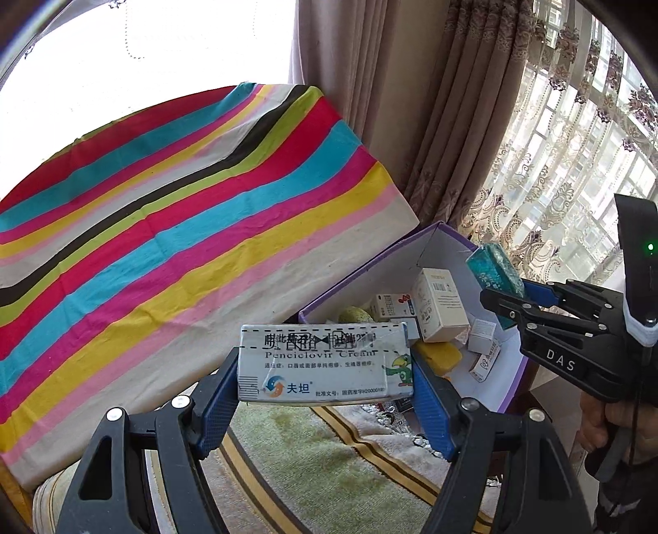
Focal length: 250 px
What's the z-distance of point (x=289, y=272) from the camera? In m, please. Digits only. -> 0.296
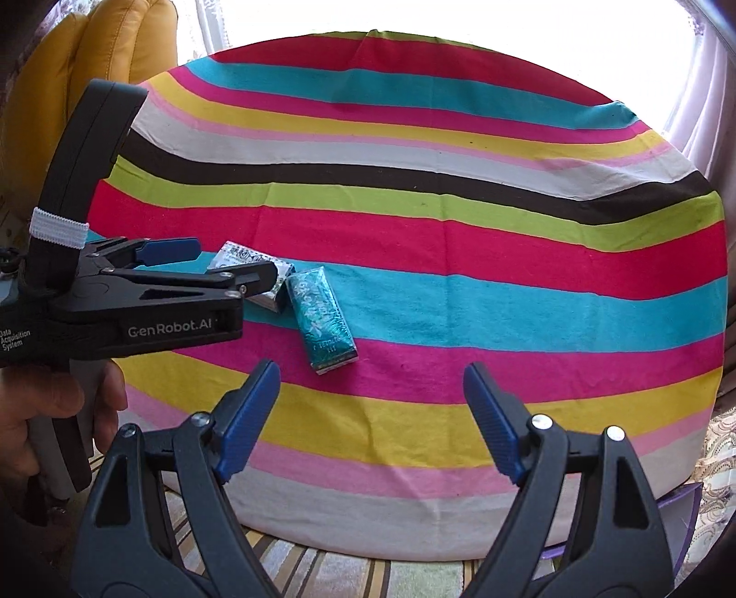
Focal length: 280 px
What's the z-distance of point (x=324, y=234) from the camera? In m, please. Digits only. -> 0.258
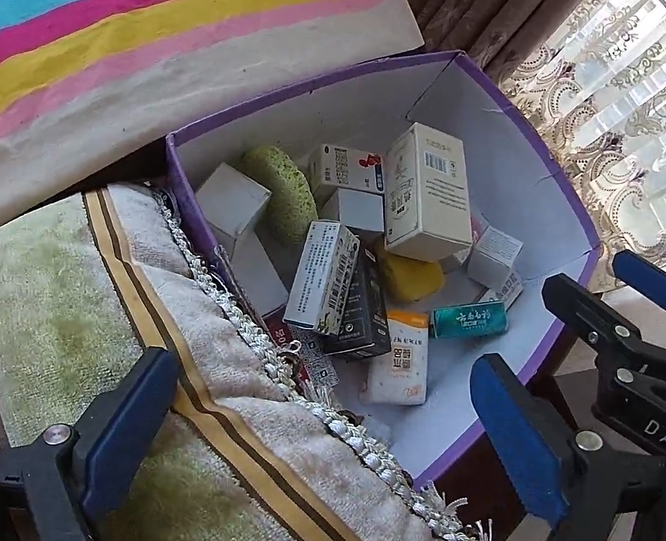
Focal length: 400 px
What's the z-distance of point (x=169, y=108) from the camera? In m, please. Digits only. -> 0.207
